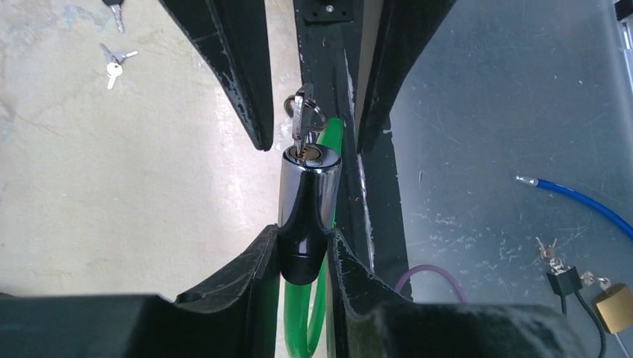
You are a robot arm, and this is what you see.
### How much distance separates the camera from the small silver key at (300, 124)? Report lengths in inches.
4.3 inches

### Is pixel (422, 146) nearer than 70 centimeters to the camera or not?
yes

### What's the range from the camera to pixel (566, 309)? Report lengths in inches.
16.9 inches

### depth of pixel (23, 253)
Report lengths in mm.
360 millimeters

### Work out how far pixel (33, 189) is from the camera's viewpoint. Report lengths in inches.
14.5 inches

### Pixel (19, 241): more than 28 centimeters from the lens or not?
yes

